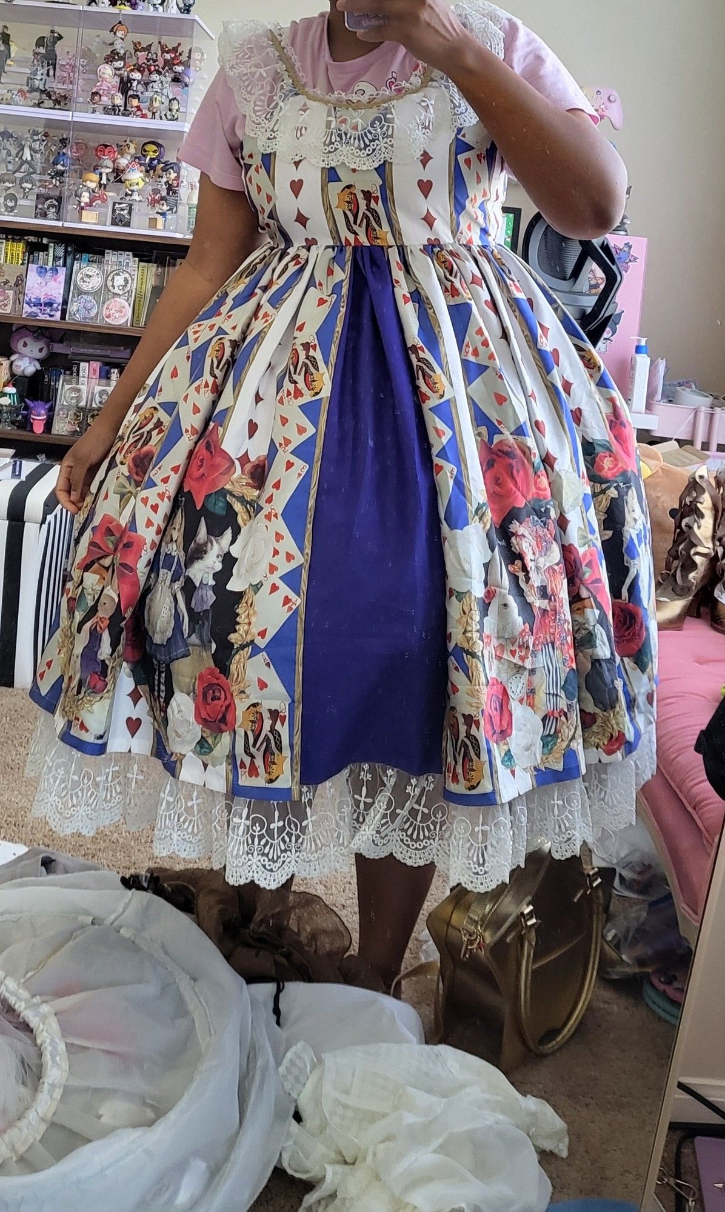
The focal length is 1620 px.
Is the white lotion bottle in front of the gold handbag, as seen from the camera? (Y/N) -> N
Which of the playing card print skirt and pixel <17, 206> is at the greater distance from the camera? -> pixel <17, 206>
From where this photo was taken, how far away is the lace petticoat hem, in m? -> roughly 1.66 m
In this picture, how far from the camera is pixel <611, 788>, in m? -> roughly 1.72 m
Report the depth value at pixel <137, 905>. In m, please. -> roughly 2.02 m
Pixel <542, 714> — depth, in m? -> roughly 1.66 m
